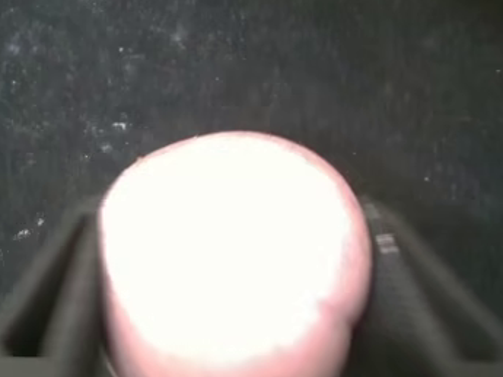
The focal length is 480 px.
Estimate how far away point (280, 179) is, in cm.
9.9
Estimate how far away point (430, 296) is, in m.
0.091
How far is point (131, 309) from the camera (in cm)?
9.3
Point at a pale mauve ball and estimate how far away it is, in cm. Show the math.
Location: (234, 230)
Endpoints: (107, 293), (368, 276)
Apparent size = sqrt((368 - 107)^2 + (293 - 276)^2) = 262 px
True size: about 5.3 cm
Distance from the camera = focal length * true size / apparent size = 480 * 5.3 / 262 = 9.7 cm
